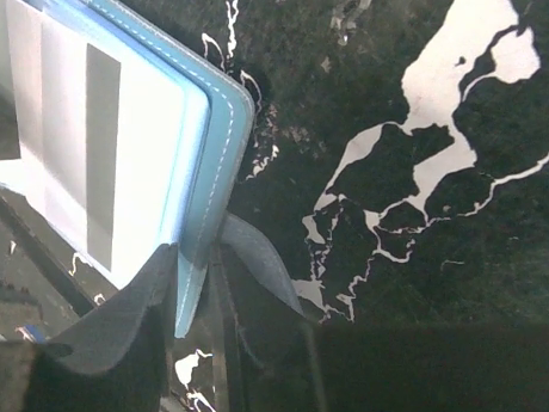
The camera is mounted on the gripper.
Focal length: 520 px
Which of these is closer to the viewer: the point at (184, 308) or the point at (432, 63)? Tell me briefly. The closer one is the point at (432, 63).
Which of these is closer to the viewer: the point at (103, 342) or the point at (87, 110)? Tell me briefly. The closer one is the point at (103, 342).
How far away does the point at (378, 31) sit from the point where this was shot? Tell me briefly. 97 millimeters.
Estimate the camera's range to the point at (468, 244). Tell me briefly. About 109 millimeters from the camera.
Depth reading at the point at (260, 17)? Tell me briefly. Estimated at 109 millimeters.
